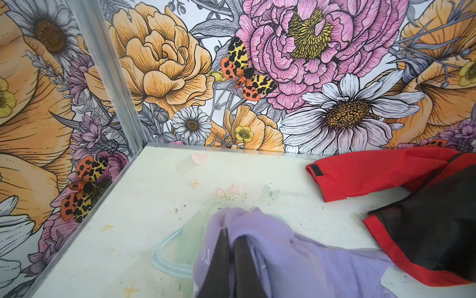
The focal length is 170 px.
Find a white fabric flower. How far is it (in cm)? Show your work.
Location: (191, 120)
Edges: (186, 107), (197, 141)
Span in the image = sqrt((197 - 186)^2 + (141 - 107)^2) = 36 px
Actual span ≈ 11.4 cm
Depth = focal length * actual span / span in the image = 170 * 11.4 / 36 = 53.8 cm
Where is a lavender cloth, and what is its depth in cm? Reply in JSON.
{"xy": [354, 270], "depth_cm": 29.5}
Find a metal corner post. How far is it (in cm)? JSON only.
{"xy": [106, 66], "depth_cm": 42.5}
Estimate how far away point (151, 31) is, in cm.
40.0
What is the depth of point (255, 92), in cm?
45.5
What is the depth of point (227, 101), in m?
0.481
